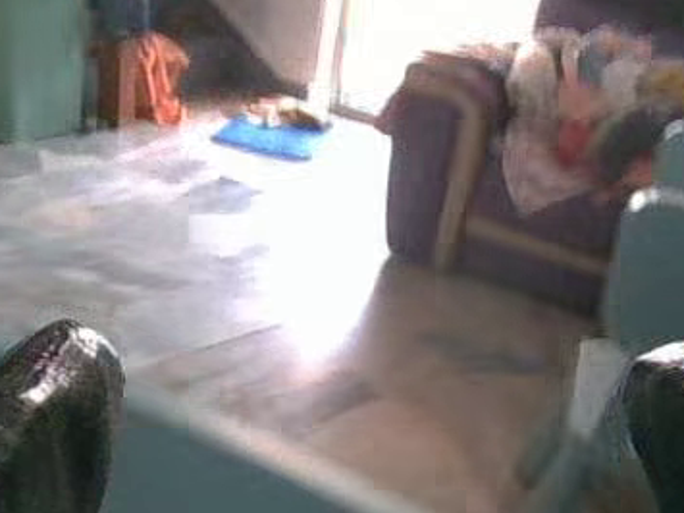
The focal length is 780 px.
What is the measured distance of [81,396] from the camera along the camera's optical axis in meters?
0.085

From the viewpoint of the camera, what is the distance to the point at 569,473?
1068 mm

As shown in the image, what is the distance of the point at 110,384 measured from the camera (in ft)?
0.312

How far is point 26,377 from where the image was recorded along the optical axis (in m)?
0.078

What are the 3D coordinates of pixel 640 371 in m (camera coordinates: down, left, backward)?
(0.015, -0.038, -0.102)

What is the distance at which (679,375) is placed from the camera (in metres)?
0.090

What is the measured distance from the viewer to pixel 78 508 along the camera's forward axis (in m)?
0.083

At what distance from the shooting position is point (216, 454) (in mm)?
391

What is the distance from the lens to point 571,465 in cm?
106.1

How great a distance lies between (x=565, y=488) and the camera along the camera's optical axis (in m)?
1.079
